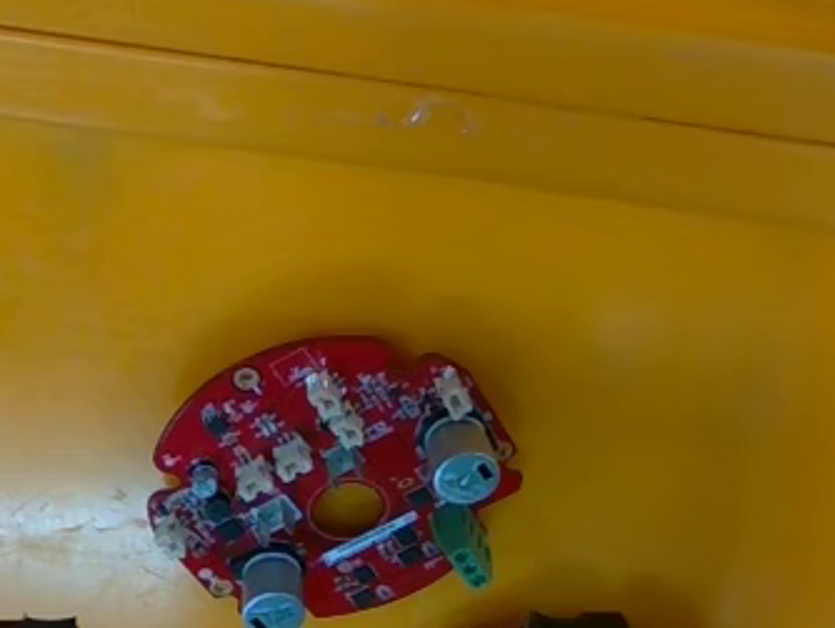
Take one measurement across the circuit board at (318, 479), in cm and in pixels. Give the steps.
Physical size ≈ 9.2 cm
Edge pixels: (153, 534), (497, 420)
Size in pixels = √((497 − 153)² + (534 − 420)²) = 362 px
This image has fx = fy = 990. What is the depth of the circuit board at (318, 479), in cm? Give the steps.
Distance from the camera = focal length × physical size / size in pixels = 990 × 9.2 / 362 = 25.2 cm
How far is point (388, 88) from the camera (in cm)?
16.4
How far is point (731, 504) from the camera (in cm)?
26.4
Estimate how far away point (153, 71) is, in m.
0.163
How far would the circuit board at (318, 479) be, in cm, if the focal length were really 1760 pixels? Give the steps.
Distance from the camera = focal length × physical size / size in pixels = 1760 × 9.2 / 362 = 44.7 cm
